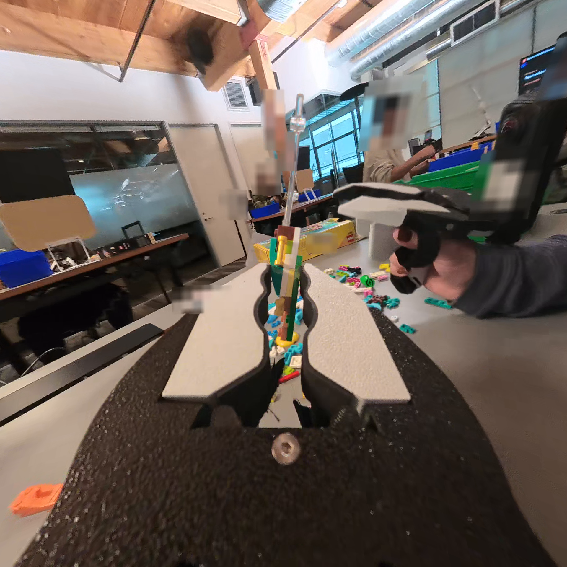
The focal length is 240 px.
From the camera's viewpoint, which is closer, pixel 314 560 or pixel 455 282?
pixel 314 560

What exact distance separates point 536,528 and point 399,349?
0.418 feet

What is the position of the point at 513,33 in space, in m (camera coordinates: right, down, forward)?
(4.256, -4.634, 4.404)

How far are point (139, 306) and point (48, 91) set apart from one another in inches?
107.32

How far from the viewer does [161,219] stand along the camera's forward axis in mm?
3724

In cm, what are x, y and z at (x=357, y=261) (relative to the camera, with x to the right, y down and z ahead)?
(16.6, -5.0, 53.2)

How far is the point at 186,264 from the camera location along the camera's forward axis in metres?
4.024

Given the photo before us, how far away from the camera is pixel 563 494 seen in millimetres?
119

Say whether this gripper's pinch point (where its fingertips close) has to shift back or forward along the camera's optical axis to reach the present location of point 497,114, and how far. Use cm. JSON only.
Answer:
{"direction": "forward", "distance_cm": 452.3}

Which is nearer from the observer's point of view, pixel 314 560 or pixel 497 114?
pixel 314 560

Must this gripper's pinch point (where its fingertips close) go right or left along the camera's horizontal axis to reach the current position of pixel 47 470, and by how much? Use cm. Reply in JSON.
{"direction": "left", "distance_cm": 22.1}

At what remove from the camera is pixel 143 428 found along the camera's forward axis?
0.056m

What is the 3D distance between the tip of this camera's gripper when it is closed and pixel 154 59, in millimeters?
4928

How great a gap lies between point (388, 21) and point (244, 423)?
215.58 inches

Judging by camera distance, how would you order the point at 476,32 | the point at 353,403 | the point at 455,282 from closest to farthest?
the point at 353,403 → the point at 455,282 → the point at 476,32

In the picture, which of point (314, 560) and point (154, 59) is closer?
point (314, 560)

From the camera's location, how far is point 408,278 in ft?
0.893

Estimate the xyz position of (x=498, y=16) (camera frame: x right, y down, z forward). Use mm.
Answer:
(3681, -4588, 4082)

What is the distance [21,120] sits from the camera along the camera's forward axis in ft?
8.518

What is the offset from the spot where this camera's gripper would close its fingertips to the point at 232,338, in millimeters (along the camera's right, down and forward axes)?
(-18, 28, -64)

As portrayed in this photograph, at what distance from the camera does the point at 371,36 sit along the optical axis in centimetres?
380.2

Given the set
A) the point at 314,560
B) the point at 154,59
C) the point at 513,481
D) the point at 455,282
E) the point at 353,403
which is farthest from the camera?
the point at 154,59

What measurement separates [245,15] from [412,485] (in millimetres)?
4530

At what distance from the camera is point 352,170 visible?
2.138 meters

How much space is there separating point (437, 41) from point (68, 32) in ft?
20.312

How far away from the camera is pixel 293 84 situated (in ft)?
14.557

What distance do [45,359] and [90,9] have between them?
3916mm
